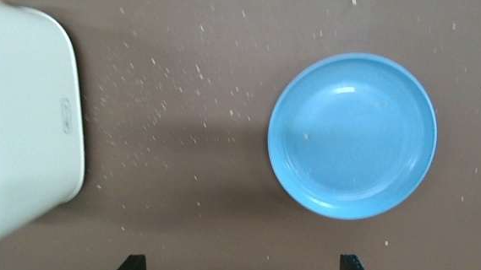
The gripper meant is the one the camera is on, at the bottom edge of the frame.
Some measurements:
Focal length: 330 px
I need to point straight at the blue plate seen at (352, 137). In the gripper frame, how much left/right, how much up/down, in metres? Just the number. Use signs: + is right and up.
0.118, 0.042

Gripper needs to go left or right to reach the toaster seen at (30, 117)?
left

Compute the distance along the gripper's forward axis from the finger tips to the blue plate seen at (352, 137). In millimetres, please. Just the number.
243

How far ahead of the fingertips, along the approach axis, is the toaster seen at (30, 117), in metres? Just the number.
0.149

